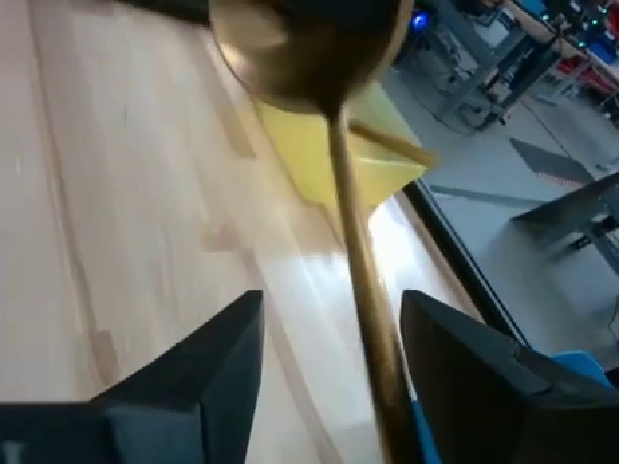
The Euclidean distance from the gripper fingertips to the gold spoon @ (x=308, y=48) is 67 mm.
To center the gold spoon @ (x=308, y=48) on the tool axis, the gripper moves 9 mm left and 62 mm up.
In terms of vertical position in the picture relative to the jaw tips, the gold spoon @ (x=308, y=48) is further up.
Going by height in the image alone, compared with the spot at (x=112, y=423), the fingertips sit higher.
